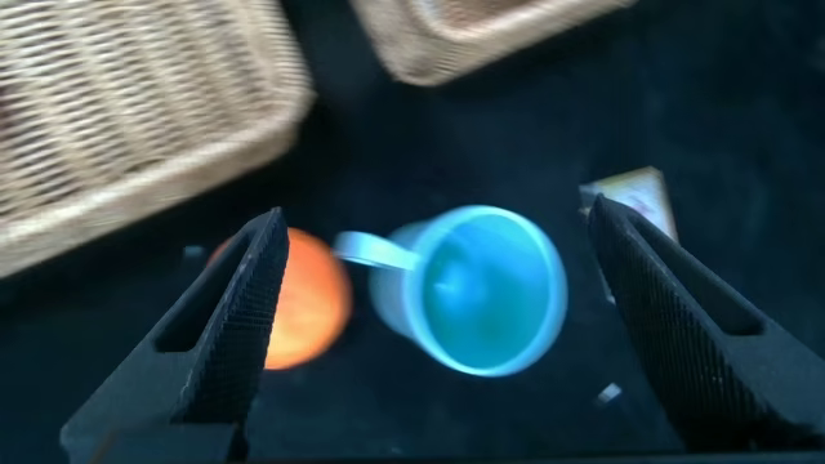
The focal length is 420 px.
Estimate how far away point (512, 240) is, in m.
0.216
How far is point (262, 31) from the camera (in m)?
0.193
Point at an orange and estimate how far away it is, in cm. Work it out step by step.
Location: (313, 298)
Edges: (303, 363), (323, 243)
Span in pixels = √((323 - 303)² + (363 - 243)²) = 122 px
Actual span ≈ 5.9 cm
Depth = focal length · actual span / span in pixels = 420 · 5.9 / 122 = 20.3 cm
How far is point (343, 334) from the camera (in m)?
0.265
